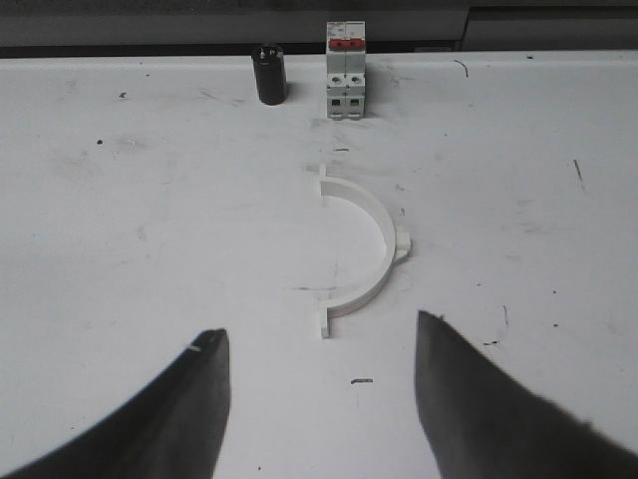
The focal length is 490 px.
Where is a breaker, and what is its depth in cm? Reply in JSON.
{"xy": [344, 35], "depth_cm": 44.1}
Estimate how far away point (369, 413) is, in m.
0.34
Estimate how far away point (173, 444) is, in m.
0.08
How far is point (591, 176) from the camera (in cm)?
43.3
